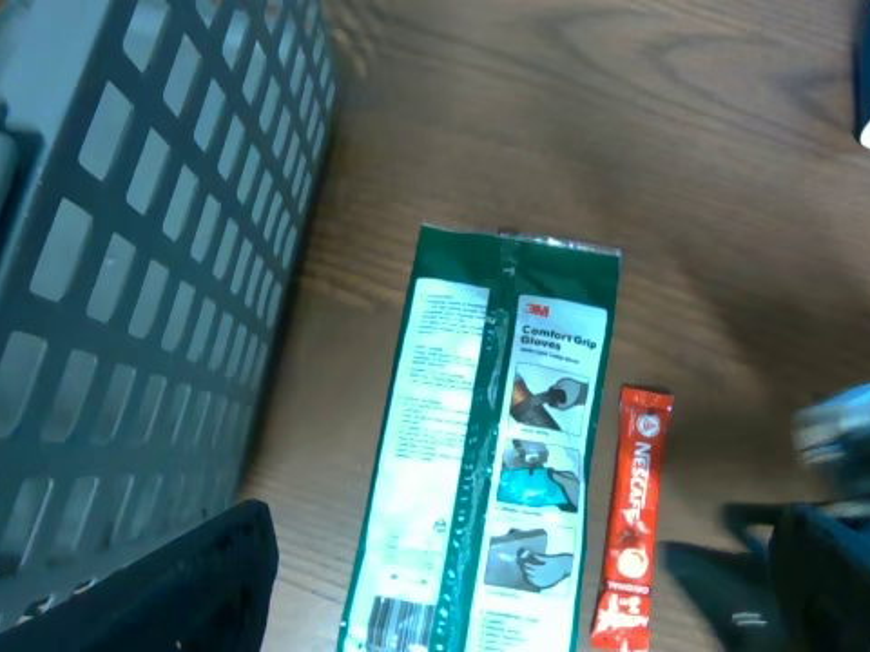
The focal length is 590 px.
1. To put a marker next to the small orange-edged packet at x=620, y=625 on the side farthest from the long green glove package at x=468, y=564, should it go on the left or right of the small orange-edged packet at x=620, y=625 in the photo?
right
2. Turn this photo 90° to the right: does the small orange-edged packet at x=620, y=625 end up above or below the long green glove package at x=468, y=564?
below
